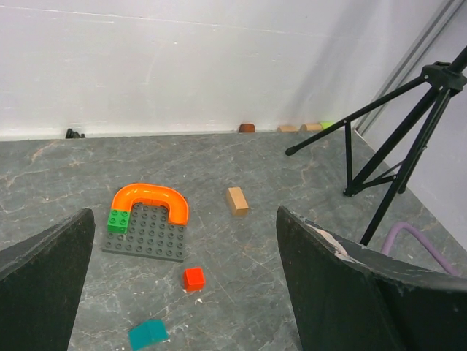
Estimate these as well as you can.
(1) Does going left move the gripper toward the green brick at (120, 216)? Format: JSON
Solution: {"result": true}
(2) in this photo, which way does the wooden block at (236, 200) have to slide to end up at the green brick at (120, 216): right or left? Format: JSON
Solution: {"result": "left"}
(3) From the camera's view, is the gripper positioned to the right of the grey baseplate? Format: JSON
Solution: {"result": true}
